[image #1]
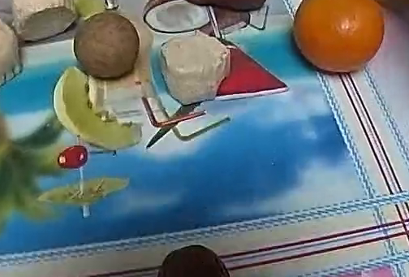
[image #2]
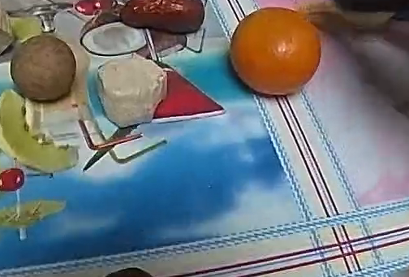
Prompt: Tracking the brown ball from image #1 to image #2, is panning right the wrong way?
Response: yes

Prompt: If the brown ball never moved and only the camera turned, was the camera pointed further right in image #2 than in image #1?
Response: yes

